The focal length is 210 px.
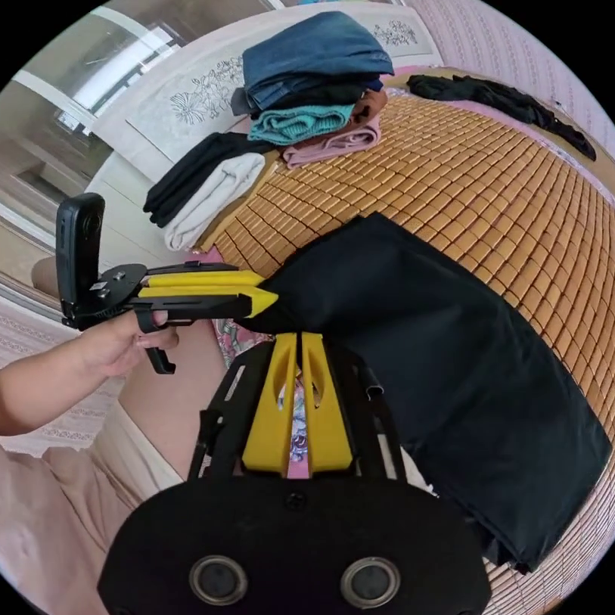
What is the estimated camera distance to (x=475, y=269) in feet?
0.753

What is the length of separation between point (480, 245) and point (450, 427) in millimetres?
241

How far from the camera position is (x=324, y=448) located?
2.24 inches

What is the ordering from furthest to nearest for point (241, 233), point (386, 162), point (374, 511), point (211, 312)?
point (241, 233), point (386, 162), point (211, 312), point (374, 511)

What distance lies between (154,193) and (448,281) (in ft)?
2.114

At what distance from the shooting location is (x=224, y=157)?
396 millimetres

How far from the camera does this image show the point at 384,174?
13.96 inches

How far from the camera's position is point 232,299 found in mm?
150

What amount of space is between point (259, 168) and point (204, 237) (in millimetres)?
217

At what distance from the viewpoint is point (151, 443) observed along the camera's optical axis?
231 millimetres

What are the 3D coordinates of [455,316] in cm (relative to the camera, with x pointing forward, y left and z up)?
(21.2, -17.0, -0.6)

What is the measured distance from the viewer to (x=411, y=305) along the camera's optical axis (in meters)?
0.230

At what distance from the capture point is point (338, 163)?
1.407 ft

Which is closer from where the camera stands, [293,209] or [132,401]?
[132,401]

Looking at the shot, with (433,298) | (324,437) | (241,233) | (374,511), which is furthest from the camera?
(241,233)

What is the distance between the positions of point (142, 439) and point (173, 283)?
0.278 metres

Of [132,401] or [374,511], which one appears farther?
[132,401]

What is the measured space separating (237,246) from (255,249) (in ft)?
0.199

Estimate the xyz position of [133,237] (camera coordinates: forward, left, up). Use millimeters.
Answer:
(840, 871, 384)

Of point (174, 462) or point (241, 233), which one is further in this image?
point (241, 233)

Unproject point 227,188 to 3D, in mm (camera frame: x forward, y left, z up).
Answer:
(421, 174, 270)

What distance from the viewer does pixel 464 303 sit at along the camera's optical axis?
0.214 m

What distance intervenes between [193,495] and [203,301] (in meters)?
0.127
